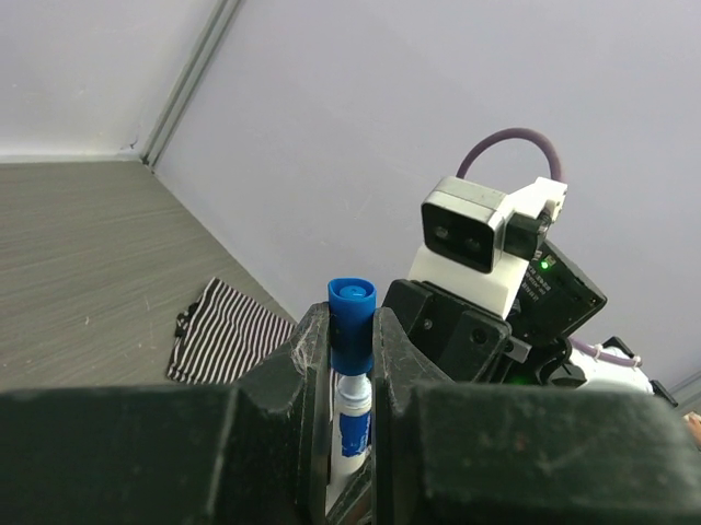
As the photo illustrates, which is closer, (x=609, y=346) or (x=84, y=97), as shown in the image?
(x=609, y=346)

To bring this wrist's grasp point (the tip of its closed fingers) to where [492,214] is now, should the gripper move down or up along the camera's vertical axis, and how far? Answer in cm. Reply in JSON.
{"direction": "up", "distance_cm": 4.1}

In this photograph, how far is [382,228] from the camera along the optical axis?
785mm

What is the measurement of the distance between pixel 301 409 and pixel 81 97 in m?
0.838

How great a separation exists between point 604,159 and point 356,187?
39.8cm

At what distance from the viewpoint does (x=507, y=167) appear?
2.256 feet

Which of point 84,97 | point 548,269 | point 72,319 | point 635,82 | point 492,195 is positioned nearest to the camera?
point 492,195

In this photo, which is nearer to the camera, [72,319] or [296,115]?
[72,319]

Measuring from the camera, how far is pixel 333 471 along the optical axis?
186 mm

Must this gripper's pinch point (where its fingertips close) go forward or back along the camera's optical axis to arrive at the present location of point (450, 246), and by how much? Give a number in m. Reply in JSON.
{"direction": "forward", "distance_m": 0.079}

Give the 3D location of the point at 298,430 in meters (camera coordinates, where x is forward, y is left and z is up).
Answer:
(0.060, 0.007, -0.023)

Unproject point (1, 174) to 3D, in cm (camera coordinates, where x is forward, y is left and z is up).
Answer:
(63.5, 52.3, 13.6)

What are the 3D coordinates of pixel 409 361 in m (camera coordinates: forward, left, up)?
(0.095, -0.013, -0.021)

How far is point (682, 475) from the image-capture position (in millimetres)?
31

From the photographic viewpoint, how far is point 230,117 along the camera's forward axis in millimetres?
847

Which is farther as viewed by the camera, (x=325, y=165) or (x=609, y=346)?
(x=325, y=165)

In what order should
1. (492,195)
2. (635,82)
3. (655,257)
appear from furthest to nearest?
(655,257)
(635,82)
(492,195)

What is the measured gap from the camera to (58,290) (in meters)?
0.556

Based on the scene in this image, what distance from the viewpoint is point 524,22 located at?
0.634 m

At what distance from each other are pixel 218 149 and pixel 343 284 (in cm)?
81.4

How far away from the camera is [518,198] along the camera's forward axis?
213 millimetres

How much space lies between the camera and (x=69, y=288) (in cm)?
56.9

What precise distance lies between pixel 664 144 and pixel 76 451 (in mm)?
763

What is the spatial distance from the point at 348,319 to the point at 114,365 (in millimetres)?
504

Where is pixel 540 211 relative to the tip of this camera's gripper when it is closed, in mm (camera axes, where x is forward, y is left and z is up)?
(66, -98, 44)

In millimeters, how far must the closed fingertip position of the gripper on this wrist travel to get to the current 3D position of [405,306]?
80

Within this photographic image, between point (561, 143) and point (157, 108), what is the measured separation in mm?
753
